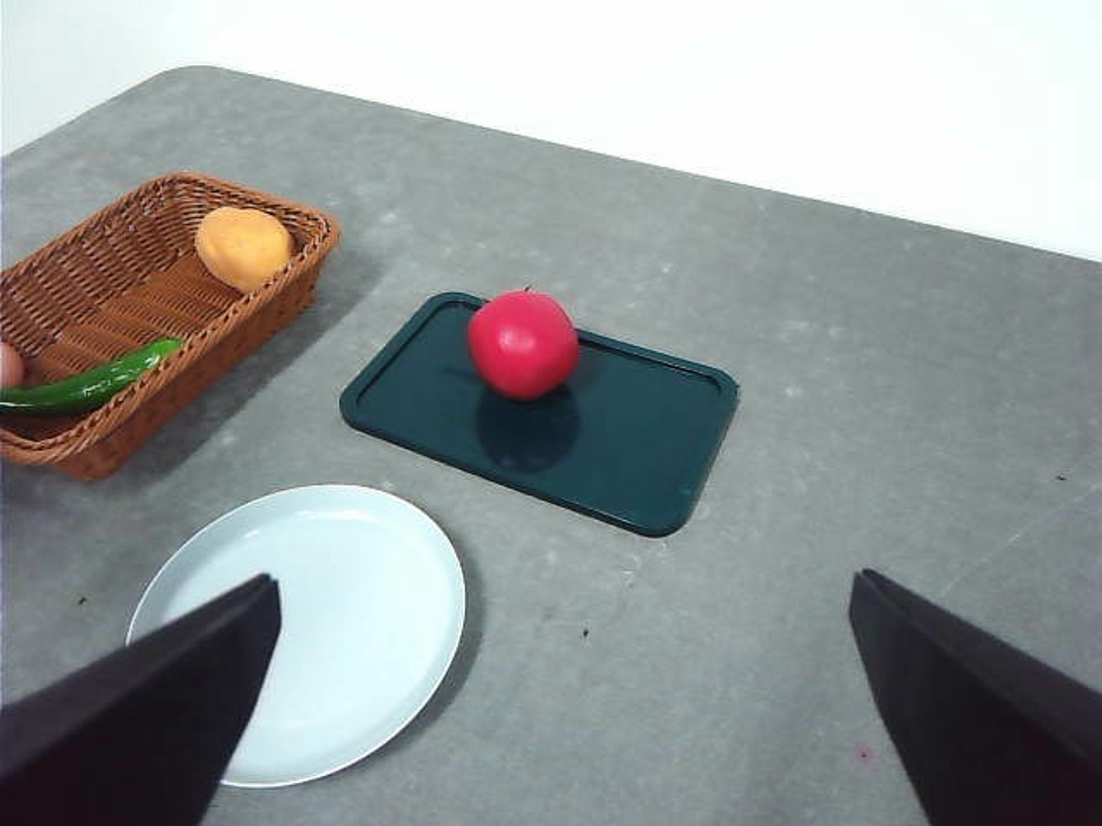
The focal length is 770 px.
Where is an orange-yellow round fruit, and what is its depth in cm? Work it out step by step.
Location: (243, 246)
Edges: (210, 211), (274, 276)
Span in the image = √((274 − 210)² + (276 − 211)²) = 91 px
True span ≈ 7.5 cm
Distance from the camera = focal length × true span / span in the image = 770 × 7.5 / 91 = 63.5 cm
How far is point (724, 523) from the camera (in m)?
0.507
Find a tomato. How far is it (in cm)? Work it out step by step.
Location: (526, 341)
Edges: (475, 368), (571, 320)
Span in the image = √((571 − 475)² + (368 − 320)²) = 107 px
True span ≈ 7.6 cm
Distance from the camera = focal length × true span / span in the image = 770 × 7.6 / 107 = 54.7 cm
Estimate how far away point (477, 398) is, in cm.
57.6
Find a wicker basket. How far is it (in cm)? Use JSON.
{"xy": [86, 293], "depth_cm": 62.3}
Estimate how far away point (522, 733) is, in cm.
41.3
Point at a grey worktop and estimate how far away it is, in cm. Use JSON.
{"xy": [861, 345], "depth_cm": 62.7}
